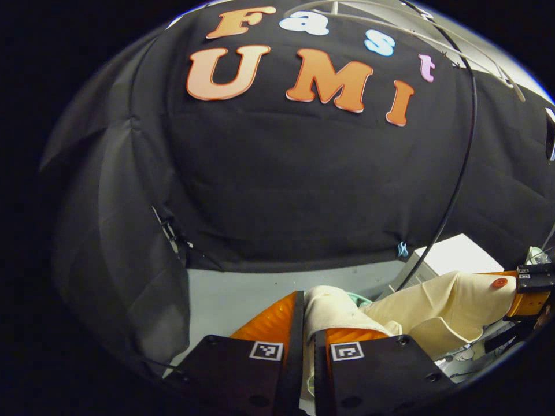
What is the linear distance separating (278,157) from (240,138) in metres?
0.18

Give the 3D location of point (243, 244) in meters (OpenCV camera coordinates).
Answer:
(-0.201, 0.235, 1.047)

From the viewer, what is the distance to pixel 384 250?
1102 mm

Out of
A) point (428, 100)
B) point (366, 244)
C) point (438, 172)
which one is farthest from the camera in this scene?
point (366, 244)

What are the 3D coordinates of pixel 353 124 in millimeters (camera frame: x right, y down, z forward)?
(300, -401, 650)

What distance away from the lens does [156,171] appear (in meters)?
0.68

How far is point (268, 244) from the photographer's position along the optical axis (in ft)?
3.45

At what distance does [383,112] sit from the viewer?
0.60m

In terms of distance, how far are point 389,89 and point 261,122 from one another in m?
0.58

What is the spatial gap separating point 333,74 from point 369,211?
2.638ft

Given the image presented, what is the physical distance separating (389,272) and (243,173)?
3.920ft

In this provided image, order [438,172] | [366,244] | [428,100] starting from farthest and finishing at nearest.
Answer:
[366,244] > [438,172] > [428,100]

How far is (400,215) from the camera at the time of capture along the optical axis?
91.0 cm

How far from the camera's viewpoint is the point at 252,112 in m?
0.62

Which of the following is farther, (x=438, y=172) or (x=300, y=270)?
(x=300, y=270)

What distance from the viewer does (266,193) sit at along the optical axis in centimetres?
84.5

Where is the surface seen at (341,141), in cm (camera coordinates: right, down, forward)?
(26.2, -32.1, 70.0)

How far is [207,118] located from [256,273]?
3.321 feet

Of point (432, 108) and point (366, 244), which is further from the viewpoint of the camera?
point (366, 244)

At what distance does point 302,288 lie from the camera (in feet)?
3.35

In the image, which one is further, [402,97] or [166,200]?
[166,200]

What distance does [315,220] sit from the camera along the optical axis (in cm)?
95.9

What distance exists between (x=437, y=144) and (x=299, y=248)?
3.509 feet
